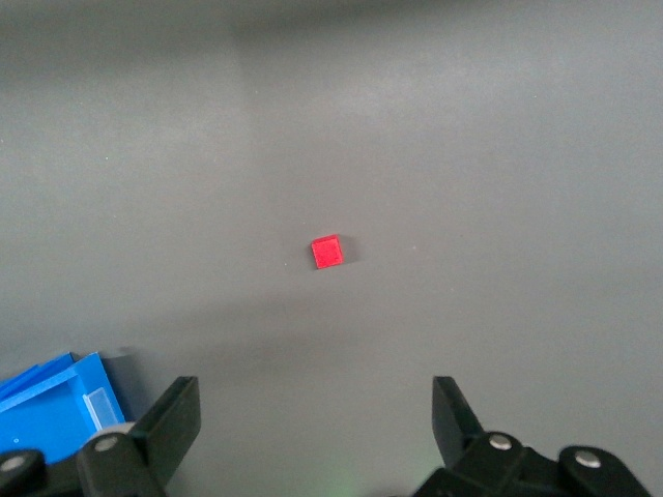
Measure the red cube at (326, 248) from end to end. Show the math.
True size ≈ 4.0 cm
Endpoints: (324, 238), (330, 265)
Size in the image = sqrt((330 - 324)^2 + (265 - 238)^2) = 28 px
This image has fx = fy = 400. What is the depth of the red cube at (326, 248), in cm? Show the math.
Depth = focal length * true size / size in the image = 400 * 4.0 / 28 = 57.1 cm
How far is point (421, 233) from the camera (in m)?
0.58
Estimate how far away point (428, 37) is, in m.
0.53
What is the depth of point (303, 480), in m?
0.67
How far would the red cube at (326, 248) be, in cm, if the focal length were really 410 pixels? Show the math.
Depth = focal length * true size / size in the image = 410 * 4.0 / 28 = 58.6 cm
